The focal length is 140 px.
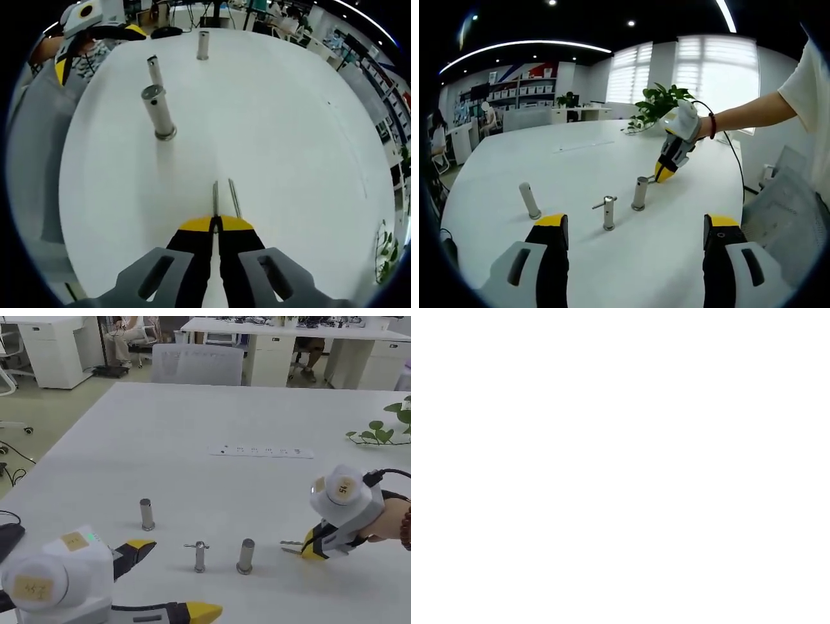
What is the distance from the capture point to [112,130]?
0.15m

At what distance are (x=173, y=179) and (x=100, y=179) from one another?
96 mm

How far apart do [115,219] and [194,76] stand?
0.24 metres

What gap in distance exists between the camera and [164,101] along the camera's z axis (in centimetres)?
10.8

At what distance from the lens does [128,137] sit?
14.7cm

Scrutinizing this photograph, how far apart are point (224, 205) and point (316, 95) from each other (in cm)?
32.8

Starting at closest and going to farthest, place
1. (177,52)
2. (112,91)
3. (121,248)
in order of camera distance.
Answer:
(121,248)
(112,91)
(177,52)

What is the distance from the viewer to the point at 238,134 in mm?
161

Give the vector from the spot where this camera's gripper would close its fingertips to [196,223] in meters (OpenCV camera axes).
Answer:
(-0.016, -0.011, -0.031)

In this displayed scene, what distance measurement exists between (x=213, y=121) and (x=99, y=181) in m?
0.16

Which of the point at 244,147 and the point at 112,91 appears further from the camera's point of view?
the point at 112,91

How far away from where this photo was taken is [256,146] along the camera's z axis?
0.16 meters

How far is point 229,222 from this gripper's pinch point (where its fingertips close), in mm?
32

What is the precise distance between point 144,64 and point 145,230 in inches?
11.85

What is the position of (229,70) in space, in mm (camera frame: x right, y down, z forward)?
(32, -161, 218)

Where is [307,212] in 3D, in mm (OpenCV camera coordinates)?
(119, 69, 129)

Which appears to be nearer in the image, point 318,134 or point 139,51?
point 318,134

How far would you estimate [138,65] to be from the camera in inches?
8.48

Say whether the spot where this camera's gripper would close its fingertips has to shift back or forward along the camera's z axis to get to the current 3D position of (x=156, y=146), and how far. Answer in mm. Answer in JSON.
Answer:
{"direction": "forward", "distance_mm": 20}

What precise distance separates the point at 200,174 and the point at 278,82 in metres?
0.24

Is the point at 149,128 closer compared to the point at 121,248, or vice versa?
the point at 121,248

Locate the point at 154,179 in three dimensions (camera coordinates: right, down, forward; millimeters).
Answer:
(-60, 23, 131)

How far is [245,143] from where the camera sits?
0.16 metres

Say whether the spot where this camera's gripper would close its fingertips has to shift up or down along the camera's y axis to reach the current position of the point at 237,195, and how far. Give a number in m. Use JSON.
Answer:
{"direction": "up", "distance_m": 0.023}

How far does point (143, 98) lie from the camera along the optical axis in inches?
3.64

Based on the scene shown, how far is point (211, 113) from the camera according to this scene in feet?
0.56

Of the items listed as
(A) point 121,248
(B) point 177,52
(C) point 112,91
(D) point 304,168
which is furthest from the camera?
(B) point 177,52
